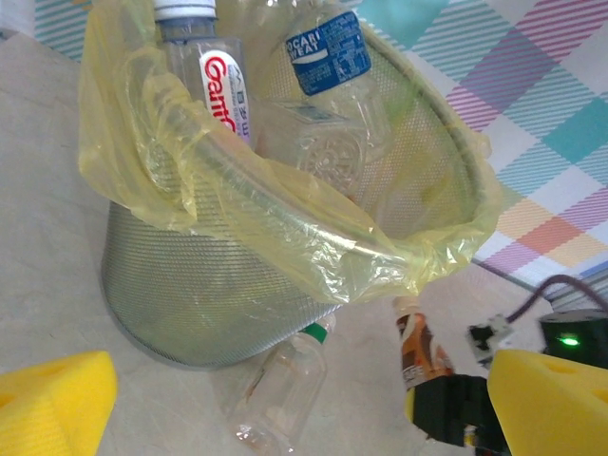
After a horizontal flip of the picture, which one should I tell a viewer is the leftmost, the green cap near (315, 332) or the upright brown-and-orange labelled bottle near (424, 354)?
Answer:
the upright brown-and-orange labelled bottle
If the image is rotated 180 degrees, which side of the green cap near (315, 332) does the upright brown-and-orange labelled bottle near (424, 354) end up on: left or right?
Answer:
left
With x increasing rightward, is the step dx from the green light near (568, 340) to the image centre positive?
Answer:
no
